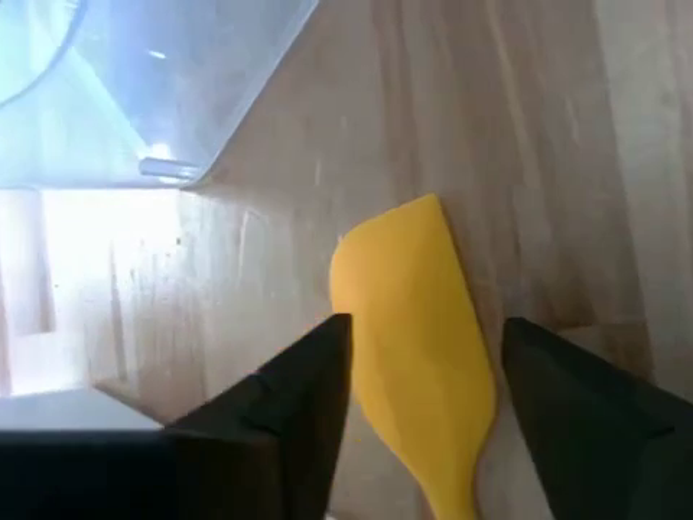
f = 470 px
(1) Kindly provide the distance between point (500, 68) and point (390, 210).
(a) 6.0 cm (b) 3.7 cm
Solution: b
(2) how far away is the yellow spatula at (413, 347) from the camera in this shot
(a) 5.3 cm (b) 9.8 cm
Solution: b
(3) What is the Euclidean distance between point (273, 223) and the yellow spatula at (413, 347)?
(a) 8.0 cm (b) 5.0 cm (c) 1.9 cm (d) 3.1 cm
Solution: b
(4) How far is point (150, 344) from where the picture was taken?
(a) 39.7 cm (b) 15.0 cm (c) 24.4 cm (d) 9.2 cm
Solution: b
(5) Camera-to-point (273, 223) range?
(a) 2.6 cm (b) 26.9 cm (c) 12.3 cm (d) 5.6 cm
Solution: c
